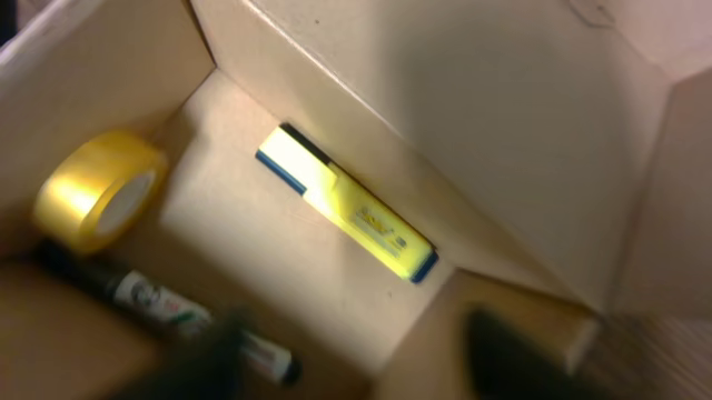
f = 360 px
### Across, is the tape roll located at (100, 188) bigger than 90mm?
no

